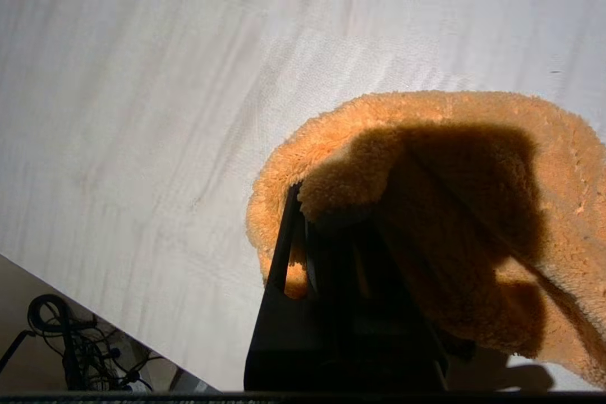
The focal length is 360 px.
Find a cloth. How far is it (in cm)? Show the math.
Pixel: (554, 169)
Edge pixels: (441, 329), (514, 93)
Apparent span = √((514 − 441)² + (329 − 93)²) = 247 px
Physical span ≈ 9.4 cm
Distance = focal length × physical span ÷ apparent span = 360 × 9.4 ÷ 247 = 13.7 cm
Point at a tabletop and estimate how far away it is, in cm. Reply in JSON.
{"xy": [105, 139], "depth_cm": 21.8}
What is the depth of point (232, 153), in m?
0.196
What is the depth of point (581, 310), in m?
0.131
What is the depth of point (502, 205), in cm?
13.1
